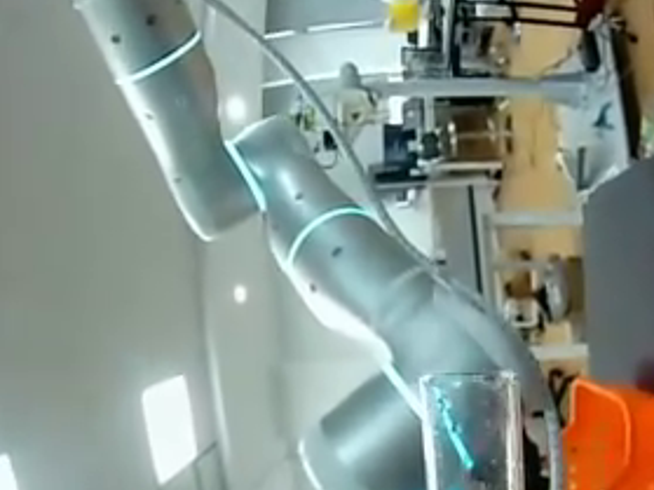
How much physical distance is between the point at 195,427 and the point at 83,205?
1854mm

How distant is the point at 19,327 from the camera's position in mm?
1889

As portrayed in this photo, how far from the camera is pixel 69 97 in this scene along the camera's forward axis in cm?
236.0

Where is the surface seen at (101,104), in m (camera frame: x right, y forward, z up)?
(-1.347, 2.681, 0.893)

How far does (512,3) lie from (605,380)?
2344 millimetres

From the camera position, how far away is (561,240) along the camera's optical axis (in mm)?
2861

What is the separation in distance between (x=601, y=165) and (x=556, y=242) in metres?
1.09

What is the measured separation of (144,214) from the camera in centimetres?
316.2

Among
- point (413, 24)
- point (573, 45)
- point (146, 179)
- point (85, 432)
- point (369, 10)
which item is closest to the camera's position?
point (85, 432)

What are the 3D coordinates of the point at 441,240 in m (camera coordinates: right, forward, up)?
(1.110, 4.794, 0.057)

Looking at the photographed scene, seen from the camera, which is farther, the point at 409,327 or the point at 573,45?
the point at 573,45

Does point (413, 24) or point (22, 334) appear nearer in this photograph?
point (22, 334)

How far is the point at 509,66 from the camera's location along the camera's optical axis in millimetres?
4015

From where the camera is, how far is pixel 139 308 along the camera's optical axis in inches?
117.35

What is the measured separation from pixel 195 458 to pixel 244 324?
1.50 meters

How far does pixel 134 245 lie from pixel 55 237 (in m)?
0.80

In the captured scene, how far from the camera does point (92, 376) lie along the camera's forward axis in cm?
237.0

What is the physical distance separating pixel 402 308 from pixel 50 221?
2321mm

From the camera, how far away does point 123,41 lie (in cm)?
44.2

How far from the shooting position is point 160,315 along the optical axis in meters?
3.23

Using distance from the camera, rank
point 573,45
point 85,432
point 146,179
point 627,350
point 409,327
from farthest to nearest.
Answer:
point 146,179 > point 573,45 > point 85,432 > point 627,350 > point 409,327

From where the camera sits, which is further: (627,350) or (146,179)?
(146,179)

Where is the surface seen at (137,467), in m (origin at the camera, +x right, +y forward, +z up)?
(-1.170, 2.569, -1.204)
